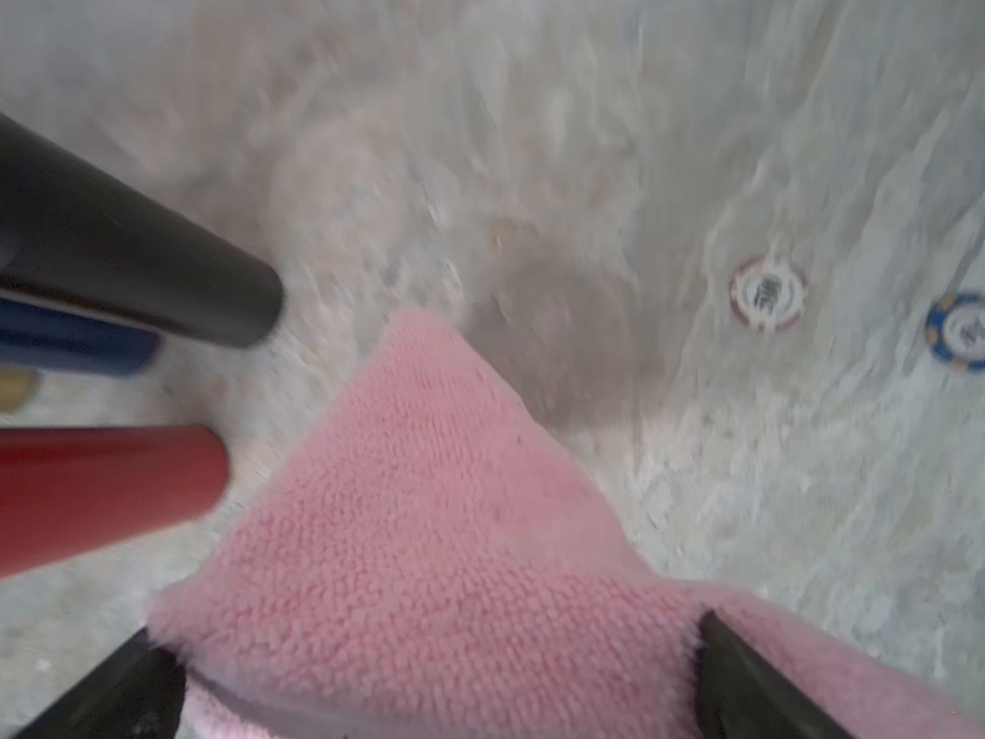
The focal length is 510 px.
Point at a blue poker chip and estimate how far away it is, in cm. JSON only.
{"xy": [971, 328], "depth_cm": 27.1}
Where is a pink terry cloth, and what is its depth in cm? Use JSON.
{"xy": [427, 615], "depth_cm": 8.7}
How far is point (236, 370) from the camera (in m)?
0.361
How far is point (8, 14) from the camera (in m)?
0.436
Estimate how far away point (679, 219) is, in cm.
30.7
